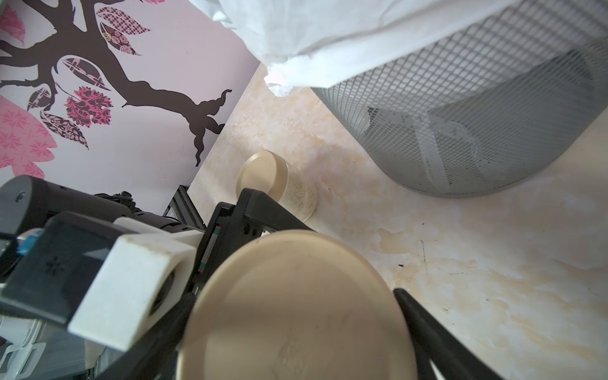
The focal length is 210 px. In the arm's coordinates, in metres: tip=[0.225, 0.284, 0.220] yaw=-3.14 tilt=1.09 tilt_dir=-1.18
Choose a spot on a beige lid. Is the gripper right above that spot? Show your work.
Beige lid: pixel (296, 313)
Going straight down, the gripper lands at: (297, 304)
Offset right in the image ≈ 0.007 m
Offset up in the image ≈ -0.003 m
Image right, in the arm's axes = (cos(yaw), sin(yaw)) = (cos(-3.14), sin(-3.14)) = (-1.000, -0.002)
Image up, in the arm's axes = (-sin(yaw), cos(yaw)) = (0.002, -1.000)
Move = offset right * image right + offset up * image up = 0.007 * (-1.000, -0.002) + (-0.003) * (0.002, -1.000) = (-0.007, 0.003) m
Target = tip + move = (0.225, 0.284) + (-0.007, 0.003) = (0.218, 0.287) m
Length of the move = sqrt((-0.007)^2 + 0.003^2) = 0.008 m
Lined up (within 0.02 m)? 0.008 < 0.02, so yes
